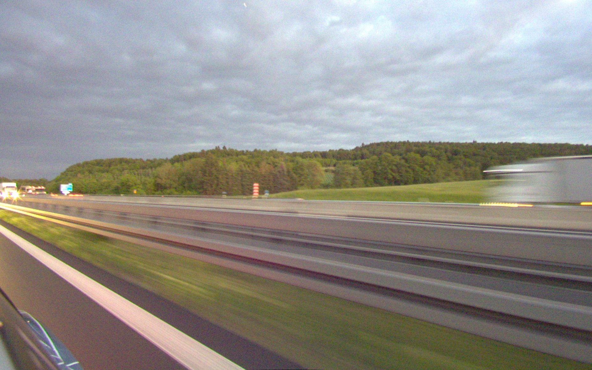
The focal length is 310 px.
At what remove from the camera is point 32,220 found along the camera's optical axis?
14.4 m

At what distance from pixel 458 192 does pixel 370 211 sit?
48.1 metres

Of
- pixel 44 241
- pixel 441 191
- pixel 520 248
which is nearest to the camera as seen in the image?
pixel 520 248

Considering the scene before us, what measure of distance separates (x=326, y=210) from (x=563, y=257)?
1991cm

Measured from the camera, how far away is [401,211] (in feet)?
60.0

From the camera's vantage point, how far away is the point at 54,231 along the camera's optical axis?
9.66 meters

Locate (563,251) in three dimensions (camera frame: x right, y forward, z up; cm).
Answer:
(178, 201, -43)

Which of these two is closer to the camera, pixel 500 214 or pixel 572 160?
pixel 500 214

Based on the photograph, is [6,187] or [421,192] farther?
[6,187]

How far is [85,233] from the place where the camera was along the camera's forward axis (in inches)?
370

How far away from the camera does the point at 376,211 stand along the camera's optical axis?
19352 mm

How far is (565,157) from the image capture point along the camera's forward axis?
1998 cm

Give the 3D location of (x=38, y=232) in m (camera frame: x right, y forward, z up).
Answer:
(-8.67, 10.52, -1.62)

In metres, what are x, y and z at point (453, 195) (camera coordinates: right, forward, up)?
(30.04, 57.04, -2.06)

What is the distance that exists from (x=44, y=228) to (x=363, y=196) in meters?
61.0

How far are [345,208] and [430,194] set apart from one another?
150 feet

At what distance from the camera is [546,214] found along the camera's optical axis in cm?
1392

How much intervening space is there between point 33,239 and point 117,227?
6.23 m

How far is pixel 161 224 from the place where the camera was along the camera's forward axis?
11155 mm

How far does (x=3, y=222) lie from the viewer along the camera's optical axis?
1541 cm

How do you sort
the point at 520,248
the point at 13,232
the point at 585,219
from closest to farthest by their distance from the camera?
the point at 520,248
the point at 13,232
the point at 585,219

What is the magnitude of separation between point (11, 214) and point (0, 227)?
5979mm

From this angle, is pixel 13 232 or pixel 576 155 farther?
pixel 576 155
